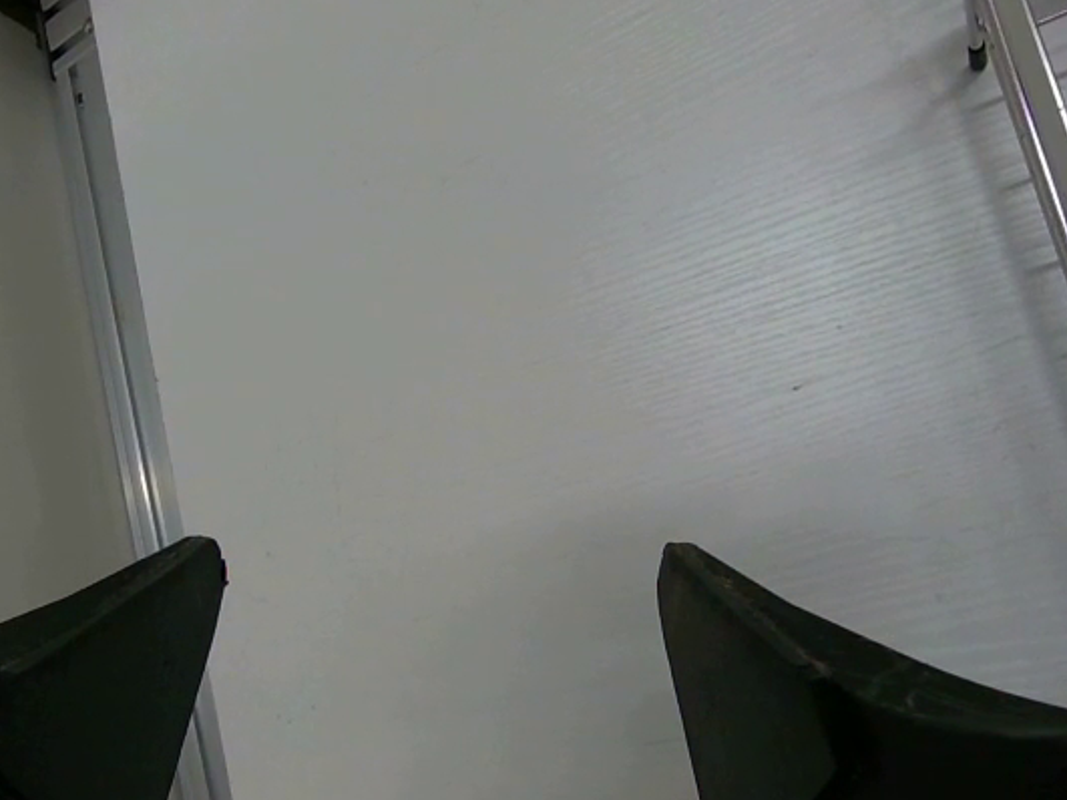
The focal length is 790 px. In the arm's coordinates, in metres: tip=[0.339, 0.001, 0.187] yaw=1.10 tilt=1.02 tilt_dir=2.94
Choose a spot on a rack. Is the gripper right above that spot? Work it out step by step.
Rack: at (1041, 103)
Where the gripper would land: (636, 545)
Gap right in the picture ≈ 0.116 m
Gap up in the picture ≈ 0.101 m
Picture right, in the arm's axes = (cos(yaw), sin(yaw)) = (cos(1.10), sin(1.10)) = (0.454, 0.891)
Picture up, in the arm's axes = (-sin(yaw), cos(yaw)) = (-0.891, 0.454)
Move = gap right * picture right + gap up * picture up = 0.116 * (0.454, 0.891) + 0.101 * (-0.891, 0.454) = (-0.037, 0.149) m
Goal = tip + move = (0.339, 0.001) + (-0.037, 0.149) = (0.302, 0.150) m
Distance to move = sqrt((-0.037)^2 + 0.149^2) = 0.154 m
Lined up (within 0.02 m)? 0.154 >= 0.02, so no
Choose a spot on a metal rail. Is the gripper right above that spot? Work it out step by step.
Metal rail: at (117, 342)
Where the gripper would land: (636, 545)
Gap right in the picture ≈ -0.313 m
Gap up in the picture ≈ 0.117 m
Picture right, in the arm's axes = (cos(yaw), sin(yaw)) = (cos(1.10), sin(1.10)) = (0.454, 0.891)
Picture up, in the arm's axes = (-sin(yaw), cos(yaw)) = (-0.891, 0.454)
Move = gap right * picture right + gap up * picture up = -0.313 * (0.454, 0.891) + 0.117 * (-0.891, 0.454) = (-0.246, -0.226) m
Goal = tip + move = (0.339, 0.001) + (-0.246, -0.226) = (0.093, -0.225) m
Distance to move = sqrt((-0.246)^2 + (-0.226)^2) = 0.334 m
Lined up (within 0.02 m)? 0.334 >= 0.02, so no
